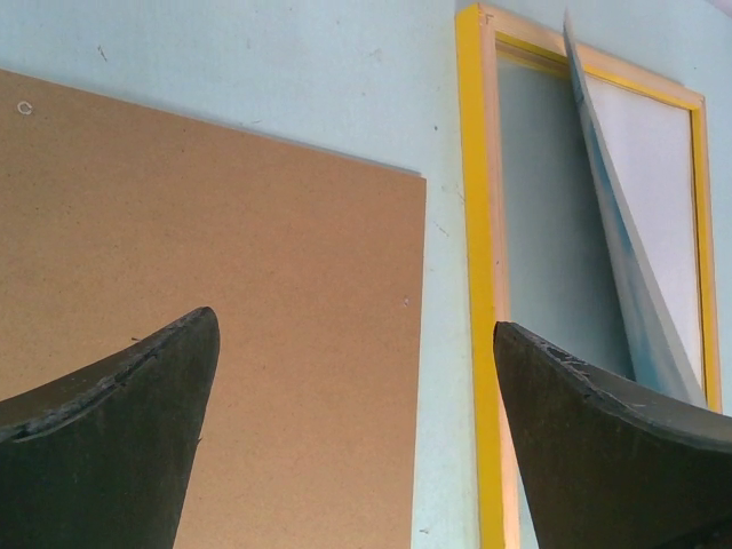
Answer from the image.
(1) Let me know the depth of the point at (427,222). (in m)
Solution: around 0.30 m
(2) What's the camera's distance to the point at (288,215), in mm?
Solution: around 247 mm
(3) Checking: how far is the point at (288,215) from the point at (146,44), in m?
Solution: around 0.10 m
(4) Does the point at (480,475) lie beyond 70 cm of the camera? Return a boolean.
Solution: false
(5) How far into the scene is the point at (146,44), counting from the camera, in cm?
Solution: around 21 cm
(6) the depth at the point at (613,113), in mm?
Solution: around 434 mm
